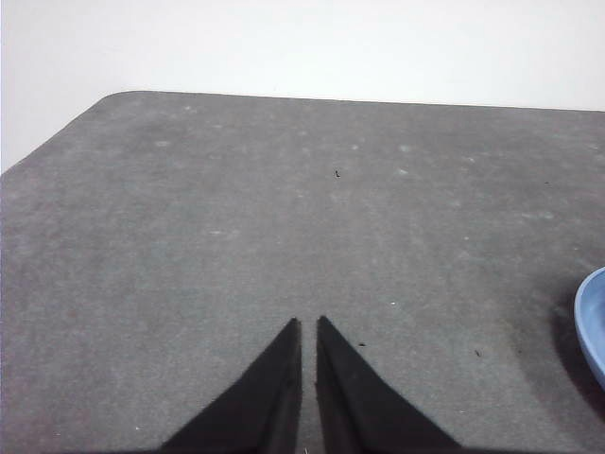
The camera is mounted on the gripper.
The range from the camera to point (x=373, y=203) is 432 mm.
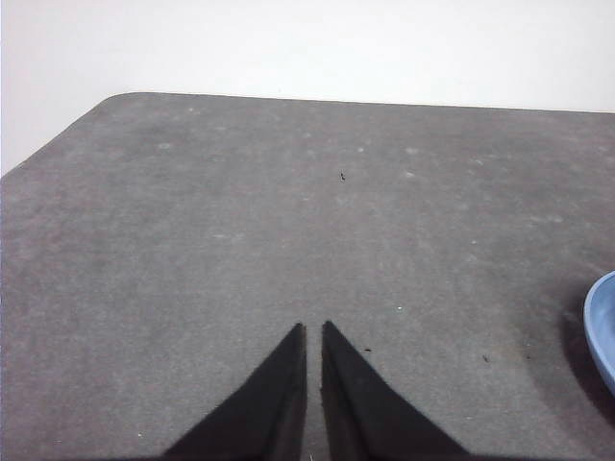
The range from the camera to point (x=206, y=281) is 325 mm.
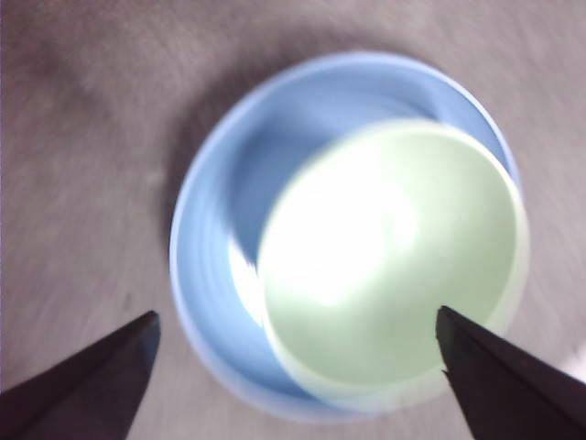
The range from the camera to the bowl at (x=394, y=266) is 253 mm.
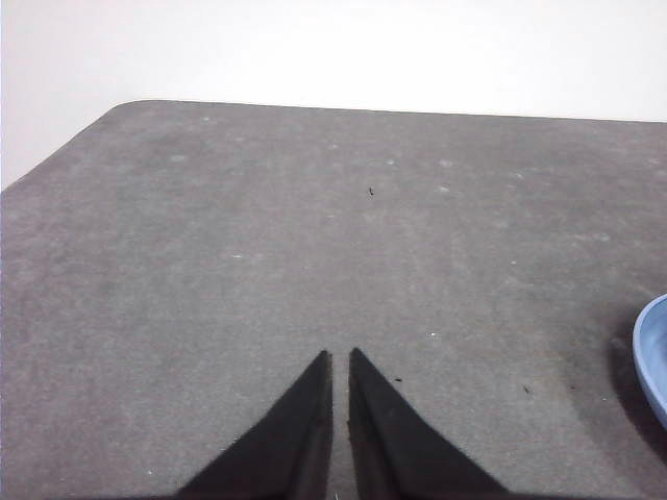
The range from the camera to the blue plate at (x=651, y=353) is 290 mm.
